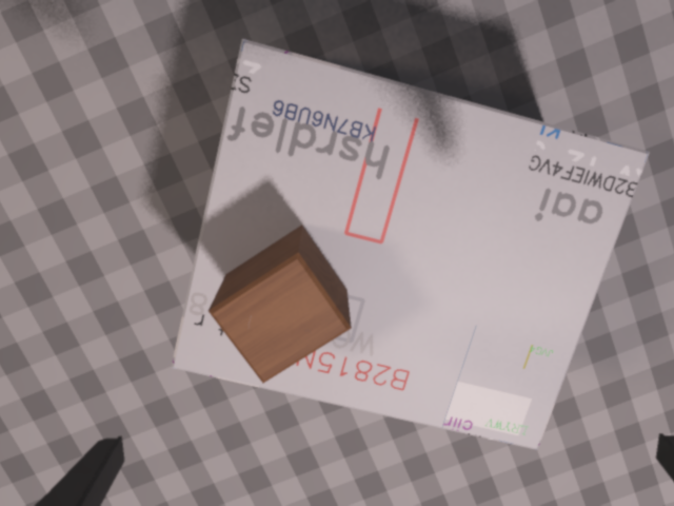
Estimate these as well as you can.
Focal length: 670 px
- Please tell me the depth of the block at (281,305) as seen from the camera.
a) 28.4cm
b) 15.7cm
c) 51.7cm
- b) 15.7cm
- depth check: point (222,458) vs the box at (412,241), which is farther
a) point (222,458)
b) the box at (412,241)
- a) point (222,458)
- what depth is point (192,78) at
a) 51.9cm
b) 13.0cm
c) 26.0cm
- c) 26.0cm
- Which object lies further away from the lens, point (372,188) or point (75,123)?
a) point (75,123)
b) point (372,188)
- a) point (75,123)
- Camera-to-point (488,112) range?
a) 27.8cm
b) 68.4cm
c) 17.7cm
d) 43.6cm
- c) 17.7cm
